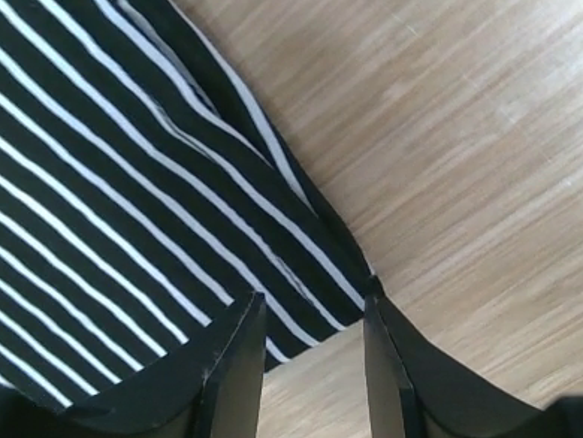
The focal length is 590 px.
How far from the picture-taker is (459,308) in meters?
0.15

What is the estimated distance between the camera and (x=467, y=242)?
14.6cm

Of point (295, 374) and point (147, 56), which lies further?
point (295, 374)

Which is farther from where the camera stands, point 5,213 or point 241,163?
point 5,213

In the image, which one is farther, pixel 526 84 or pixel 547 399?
pixel 547 399

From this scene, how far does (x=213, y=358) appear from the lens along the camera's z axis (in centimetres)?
9.8

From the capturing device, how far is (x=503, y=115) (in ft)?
0.44

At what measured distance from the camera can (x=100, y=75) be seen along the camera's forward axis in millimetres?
147

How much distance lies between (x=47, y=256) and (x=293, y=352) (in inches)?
2.97

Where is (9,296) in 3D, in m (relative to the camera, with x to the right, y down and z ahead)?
(-0.084, 0.023, 0.178)

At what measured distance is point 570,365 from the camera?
151 mm

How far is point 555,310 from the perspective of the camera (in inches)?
5.78

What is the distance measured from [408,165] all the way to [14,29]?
0.338 feet

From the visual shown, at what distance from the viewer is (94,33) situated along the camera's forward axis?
14.4 cm

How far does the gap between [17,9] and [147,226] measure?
61 mm

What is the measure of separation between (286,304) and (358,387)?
33mm

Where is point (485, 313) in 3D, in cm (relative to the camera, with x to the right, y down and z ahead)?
(5.1, 2.5, 15.1)

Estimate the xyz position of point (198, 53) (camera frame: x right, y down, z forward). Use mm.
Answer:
(-22, -39, 140)

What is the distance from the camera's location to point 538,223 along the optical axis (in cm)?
14.0

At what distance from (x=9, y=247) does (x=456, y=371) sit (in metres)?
0.14

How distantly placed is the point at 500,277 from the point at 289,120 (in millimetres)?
66
